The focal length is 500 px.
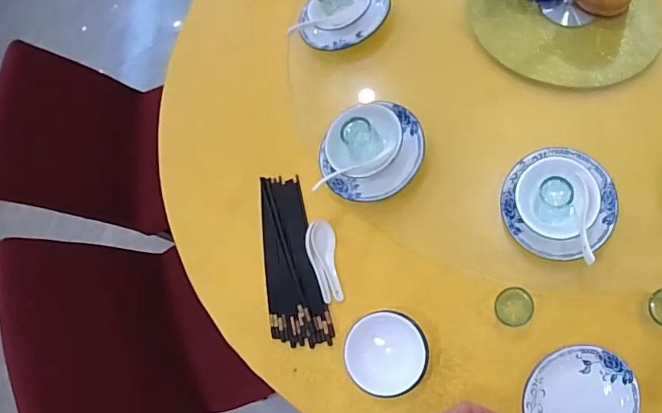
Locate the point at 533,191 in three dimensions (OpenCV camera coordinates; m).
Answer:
(0.264, -0.026, 0.618)

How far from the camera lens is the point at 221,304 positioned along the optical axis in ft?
2.68

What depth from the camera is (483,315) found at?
658mm

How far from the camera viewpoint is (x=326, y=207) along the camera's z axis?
2.561 ft

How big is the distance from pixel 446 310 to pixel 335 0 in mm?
552

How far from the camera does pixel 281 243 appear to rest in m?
0.80

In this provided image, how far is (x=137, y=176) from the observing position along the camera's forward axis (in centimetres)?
125.1

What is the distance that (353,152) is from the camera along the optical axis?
0.71 meters

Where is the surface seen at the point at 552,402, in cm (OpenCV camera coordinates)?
(29.3, 26.1, 57.7)

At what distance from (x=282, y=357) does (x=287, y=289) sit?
0.11 meters

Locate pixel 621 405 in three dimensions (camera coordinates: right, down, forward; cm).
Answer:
(38.2, 25.9, 53.7)

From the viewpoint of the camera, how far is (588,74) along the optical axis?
667 mm

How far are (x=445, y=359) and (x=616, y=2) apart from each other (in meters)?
0.63

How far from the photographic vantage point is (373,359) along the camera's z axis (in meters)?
0.65

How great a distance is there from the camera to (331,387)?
715 mm
